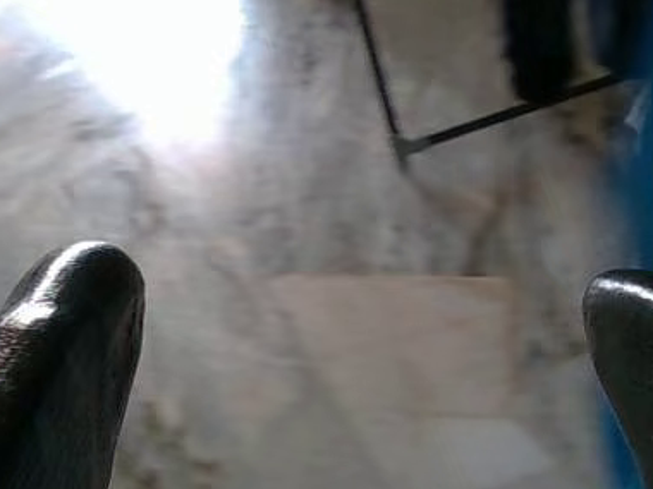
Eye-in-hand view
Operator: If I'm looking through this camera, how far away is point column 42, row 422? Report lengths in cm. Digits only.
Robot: 6.5
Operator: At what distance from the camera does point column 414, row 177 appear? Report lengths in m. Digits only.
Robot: 1.081
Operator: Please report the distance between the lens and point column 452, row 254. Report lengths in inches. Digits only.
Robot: 38.1
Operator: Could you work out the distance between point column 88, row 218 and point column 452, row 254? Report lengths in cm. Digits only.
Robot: 61.8
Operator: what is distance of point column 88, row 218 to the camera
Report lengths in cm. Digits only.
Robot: 117.7
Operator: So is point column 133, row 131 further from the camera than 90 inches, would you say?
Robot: no
